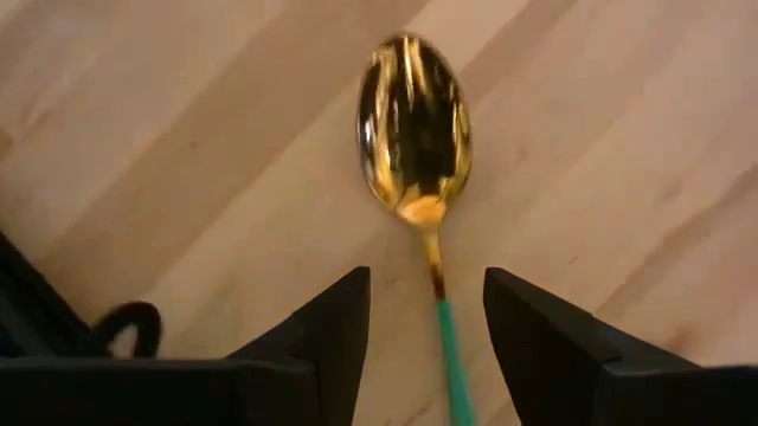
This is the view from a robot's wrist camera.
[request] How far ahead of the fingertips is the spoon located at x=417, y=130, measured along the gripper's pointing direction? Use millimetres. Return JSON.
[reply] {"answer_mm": 34}
